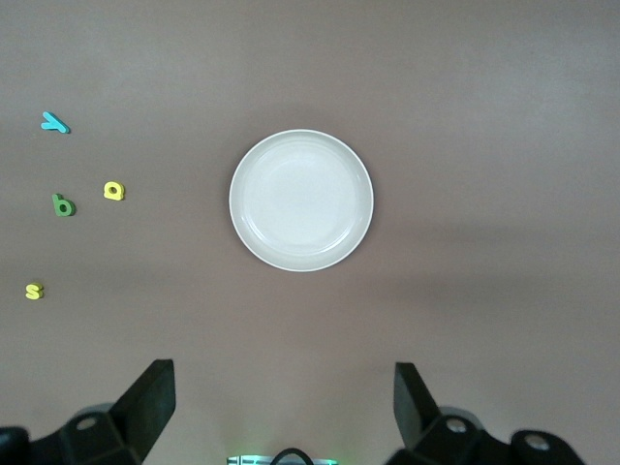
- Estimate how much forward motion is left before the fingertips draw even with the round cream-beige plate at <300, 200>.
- approximately 0.381 m
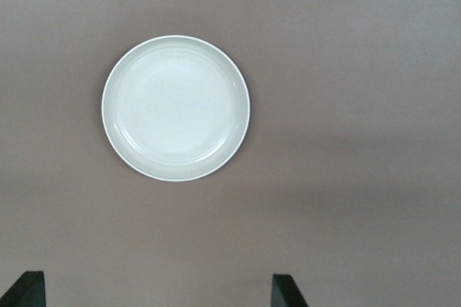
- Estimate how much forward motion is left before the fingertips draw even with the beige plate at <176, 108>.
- approximately 0.381 m
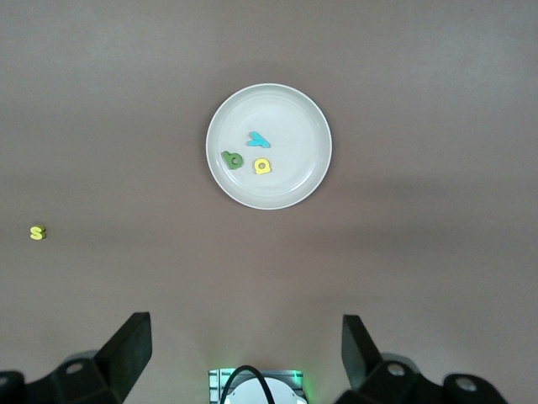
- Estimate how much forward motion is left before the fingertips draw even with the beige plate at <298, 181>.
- approximately 0.388 m
